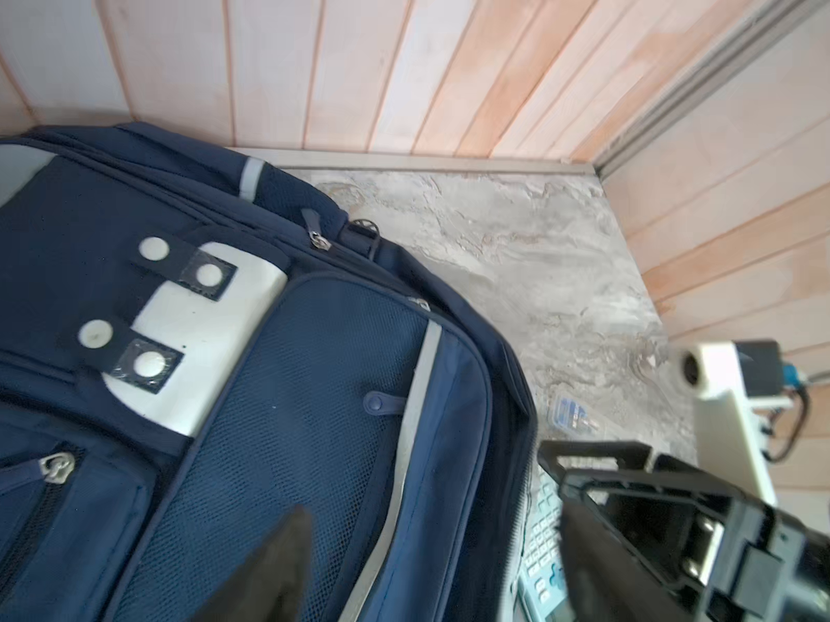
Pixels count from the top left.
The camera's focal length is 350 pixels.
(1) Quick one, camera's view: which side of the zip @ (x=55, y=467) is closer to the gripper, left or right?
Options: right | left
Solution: right
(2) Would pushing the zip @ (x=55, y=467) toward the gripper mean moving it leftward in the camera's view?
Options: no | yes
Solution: no
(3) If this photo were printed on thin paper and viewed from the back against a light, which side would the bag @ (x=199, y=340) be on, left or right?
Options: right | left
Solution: right
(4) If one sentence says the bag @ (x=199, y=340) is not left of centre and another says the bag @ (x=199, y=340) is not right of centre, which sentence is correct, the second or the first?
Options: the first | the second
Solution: the second
